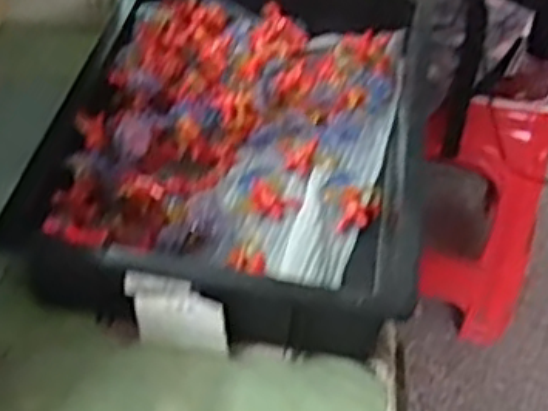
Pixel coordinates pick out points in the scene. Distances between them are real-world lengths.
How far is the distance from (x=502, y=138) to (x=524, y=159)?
0.190 ft

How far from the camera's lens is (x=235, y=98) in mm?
850

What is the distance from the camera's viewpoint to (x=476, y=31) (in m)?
1.321

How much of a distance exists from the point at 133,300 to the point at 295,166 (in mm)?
252

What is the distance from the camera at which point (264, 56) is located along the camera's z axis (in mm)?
879

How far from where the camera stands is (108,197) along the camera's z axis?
72.0 centimetres

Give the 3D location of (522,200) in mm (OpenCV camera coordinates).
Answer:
(442, -9, 1556)

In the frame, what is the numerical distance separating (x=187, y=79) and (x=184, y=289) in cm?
30.1

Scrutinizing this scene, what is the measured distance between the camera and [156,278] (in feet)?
2.115

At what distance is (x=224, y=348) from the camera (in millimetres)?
665

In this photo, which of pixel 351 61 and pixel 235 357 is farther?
pixel 351 61

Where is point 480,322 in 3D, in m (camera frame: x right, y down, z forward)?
(0.411, 0.232, 1.727)

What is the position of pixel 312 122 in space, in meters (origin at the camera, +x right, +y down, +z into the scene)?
(0.039, -0.083, 0.875)

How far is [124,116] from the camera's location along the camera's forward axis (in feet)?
2.516

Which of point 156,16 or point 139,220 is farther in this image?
point 156,16

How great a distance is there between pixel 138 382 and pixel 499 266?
1.133 meters

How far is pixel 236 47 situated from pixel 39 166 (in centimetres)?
27.1

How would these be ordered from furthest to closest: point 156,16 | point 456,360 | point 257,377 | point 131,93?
point 456,360 → point 156,16 → point 131,93 → point 257,377

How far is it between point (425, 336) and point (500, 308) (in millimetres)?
168

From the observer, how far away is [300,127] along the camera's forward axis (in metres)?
0.873

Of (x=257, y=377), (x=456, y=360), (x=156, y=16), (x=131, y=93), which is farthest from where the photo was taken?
(x=456, y=360)

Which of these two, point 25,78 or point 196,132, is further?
point 25,78

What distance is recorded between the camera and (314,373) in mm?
680
